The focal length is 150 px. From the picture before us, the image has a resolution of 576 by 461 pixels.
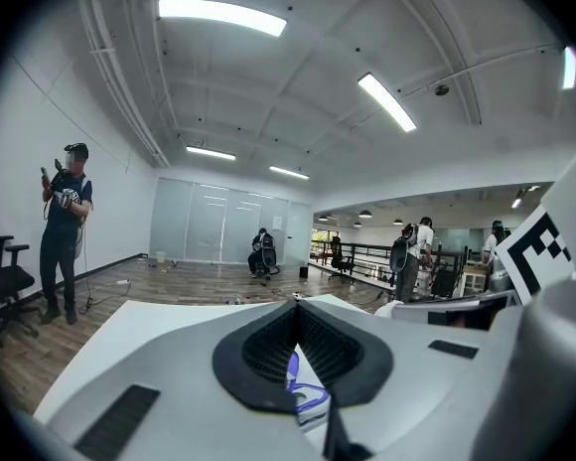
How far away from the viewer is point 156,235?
3516 millimetres

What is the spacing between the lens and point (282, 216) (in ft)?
16.923

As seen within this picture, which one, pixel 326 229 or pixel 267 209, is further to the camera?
pixel 326 229

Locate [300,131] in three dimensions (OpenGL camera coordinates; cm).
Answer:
(30.1, 253.6, -342.0)

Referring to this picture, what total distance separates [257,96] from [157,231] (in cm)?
425.9

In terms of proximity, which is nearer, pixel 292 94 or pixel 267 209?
pixel 292 94

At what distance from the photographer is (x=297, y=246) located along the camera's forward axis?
17.671 feet

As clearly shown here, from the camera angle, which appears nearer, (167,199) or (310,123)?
(310,123)

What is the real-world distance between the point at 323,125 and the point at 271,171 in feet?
8.137

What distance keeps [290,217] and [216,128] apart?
3.552 m

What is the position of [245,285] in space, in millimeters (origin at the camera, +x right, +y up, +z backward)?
(-819, -1066, -2762)

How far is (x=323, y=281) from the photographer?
3.572 metres

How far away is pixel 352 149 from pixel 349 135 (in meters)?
0.656

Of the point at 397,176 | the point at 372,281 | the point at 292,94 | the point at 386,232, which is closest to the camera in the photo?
the point at 292,94

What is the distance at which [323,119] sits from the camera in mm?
2847

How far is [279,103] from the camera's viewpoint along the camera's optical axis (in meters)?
2.500

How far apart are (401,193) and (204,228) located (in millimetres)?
5201

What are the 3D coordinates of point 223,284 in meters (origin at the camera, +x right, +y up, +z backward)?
(-1.210, -1.020, -2.634)

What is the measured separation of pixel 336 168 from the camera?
479.6cm

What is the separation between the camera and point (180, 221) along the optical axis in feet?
12.534

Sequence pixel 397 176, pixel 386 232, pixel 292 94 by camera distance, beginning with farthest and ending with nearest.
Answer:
pixel 386 232, pixel 397 176, pixel 292 94

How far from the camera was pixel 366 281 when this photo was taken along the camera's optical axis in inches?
139.79

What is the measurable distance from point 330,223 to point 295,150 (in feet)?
9.926
